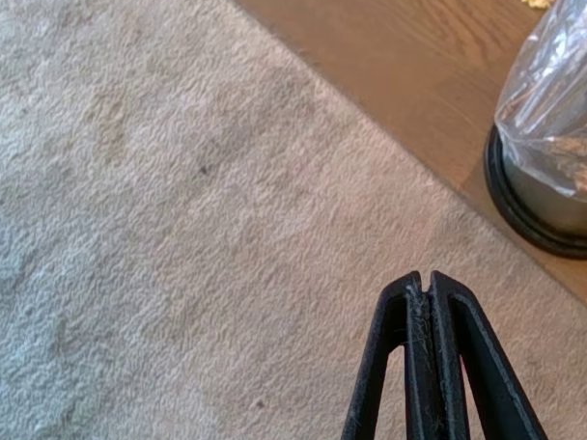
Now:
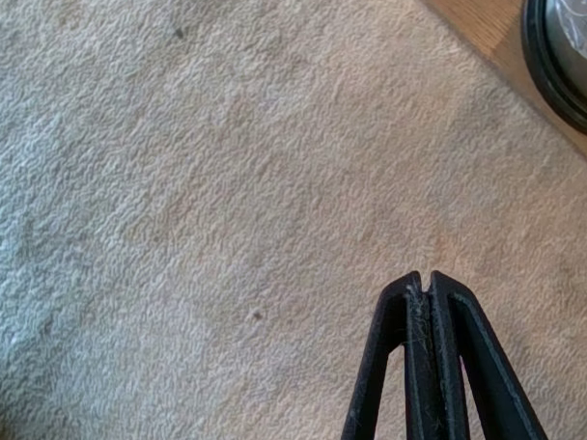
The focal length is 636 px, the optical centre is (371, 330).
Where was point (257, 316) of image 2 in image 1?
[260, 405]
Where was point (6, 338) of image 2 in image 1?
[30, 425]
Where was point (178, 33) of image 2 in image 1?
[202, 170]
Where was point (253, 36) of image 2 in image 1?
[264, 172]
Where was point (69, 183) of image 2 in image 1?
[101, 289]
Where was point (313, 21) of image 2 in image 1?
[314, 162]
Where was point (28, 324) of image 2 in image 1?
[52, 412]
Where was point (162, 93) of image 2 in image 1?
[186, 216]
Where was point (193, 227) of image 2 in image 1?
[206, 326]
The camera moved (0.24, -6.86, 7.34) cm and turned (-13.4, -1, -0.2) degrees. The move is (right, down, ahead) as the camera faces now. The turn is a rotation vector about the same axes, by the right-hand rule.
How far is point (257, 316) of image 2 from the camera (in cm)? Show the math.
In image 1: (260, 405)
Lens distortion: small
Corrected for the turn = (260, 405) rotated by (13.4, 1, 0.2) degrees = (271, 255)
Disparity in y = 255 - 316 = -61 px
Pixels from centre = 255 - 330 = -75 px
Depth = (focal length × move down - pixels from centre × move ahead) / disparity = (636 × (-6.86) - (-75) × 7.34) / (-61) = (-4362.96 - (-550.5)) / (-61) = -3812.46 / (-61) = 62.5 cm
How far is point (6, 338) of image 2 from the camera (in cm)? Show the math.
In image 1: (30, 425)
Lens distortion: small
Corrected for the turn = (30, 425) rotated by (13.4, 1, 0.2) degrees = (46, 274)
Disparity in y = 274 - 338 = -64 px
Pixels from centre = 274 - 330 = -56 px
Depth = (focal length × move down - pixels from centre × move ahead) / disparity = (636 × (-6.86) - (-56) × 7.34) / (-64) = (-4362.96 - (-411.04)) / (-64) = -3951.92 / (-64) = 61.7 cm
